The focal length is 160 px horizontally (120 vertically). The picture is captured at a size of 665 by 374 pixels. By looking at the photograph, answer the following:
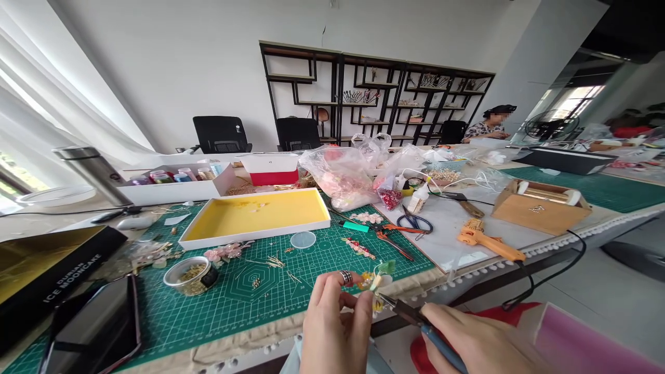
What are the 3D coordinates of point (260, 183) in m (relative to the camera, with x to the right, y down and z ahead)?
(-0.304, -0.025, 0.647)

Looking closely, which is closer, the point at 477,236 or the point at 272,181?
the point at 477,236

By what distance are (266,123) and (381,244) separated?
1.96 metres

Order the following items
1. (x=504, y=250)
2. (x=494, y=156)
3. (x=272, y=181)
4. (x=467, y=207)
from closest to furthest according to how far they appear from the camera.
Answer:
1. (x=504, y=250)
2. (x=467, y=207)
3. (x=272, y=181)
4. (x=494, y=156)

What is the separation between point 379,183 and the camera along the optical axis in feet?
1.64

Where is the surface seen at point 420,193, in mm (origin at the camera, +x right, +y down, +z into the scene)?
(231, 19, 460)

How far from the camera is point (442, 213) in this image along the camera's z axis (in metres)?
0.51

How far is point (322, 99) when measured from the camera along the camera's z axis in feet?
6.70

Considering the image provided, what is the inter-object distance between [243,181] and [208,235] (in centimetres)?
36.0

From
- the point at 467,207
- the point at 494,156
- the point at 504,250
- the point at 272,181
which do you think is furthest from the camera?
the point at 494,156

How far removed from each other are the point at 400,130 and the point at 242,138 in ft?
7.99

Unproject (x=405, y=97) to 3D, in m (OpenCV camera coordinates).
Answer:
(0.966, -1.715, 2.351)

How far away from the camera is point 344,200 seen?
0.48 m

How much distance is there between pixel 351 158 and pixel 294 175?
274 millimetres

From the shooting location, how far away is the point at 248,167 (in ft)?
1.75

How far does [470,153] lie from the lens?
94.1 centimetres

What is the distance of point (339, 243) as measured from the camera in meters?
0.38

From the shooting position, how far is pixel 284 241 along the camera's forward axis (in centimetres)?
38.9

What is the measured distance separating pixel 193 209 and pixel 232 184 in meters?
0.19

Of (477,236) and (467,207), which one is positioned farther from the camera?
(467,207)

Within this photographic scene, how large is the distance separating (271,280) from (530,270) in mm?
1573

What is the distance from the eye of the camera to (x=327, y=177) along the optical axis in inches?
18.67
